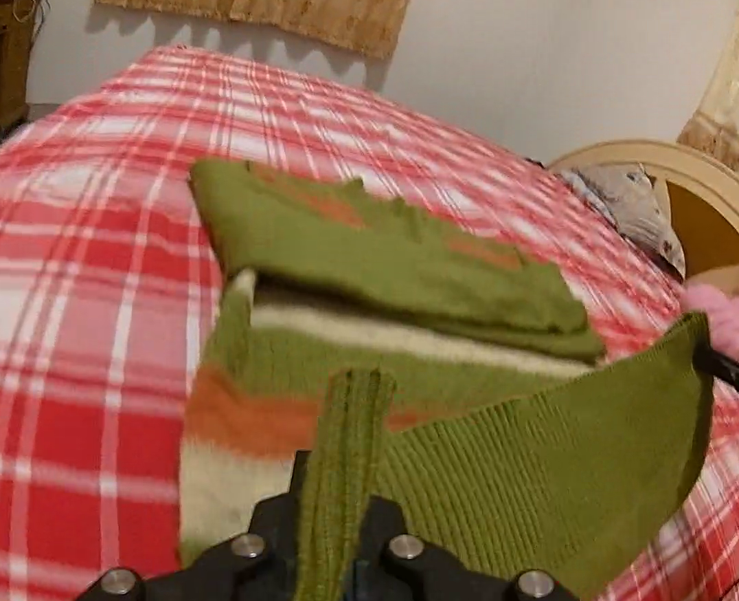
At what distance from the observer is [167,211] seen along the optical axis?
0.28 m

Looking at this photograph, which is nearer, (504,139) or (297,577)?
(297,577)

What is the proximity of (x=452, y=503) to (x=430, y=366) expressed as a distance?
129 mm

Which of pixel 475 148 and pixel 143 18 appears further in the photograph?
pixel 143 18

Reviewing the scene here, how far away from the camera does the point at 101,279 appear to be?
0.656 feet

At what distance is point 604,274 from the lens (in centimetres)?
70.6

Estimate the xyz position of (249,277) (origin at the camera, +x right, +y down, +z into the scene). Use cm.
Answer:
(-6.7, -1.4, 22.9)

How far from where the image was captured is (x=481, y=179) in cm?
82.9

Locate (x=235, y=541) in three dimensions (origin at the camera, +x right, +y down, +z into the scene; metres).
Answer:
(-0.026, 0.047, 0.070)

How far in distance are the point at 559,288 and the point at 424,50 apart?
78.71 inches

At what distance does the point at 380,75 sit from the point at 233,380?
86.24 inches

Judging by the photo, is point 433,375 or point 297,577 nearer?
point 297,577

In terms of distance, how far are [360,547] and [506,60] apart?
259.0 centimetres

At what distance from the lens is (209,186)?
29.4 cm

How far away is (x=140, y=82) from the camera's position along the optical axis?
1.840ft

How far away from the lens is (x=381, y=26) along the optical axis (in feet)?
5.80

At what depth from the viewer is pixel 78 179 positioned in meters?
0.27

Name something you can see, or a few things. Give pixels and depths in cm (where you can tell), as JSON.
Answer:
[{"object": "bed", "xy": [31, 313], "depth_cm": 16.1}, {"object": "curved cream headboard", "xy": [711, 184]}, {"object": "sweater", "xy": [512, 479], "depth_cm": 15.2}]
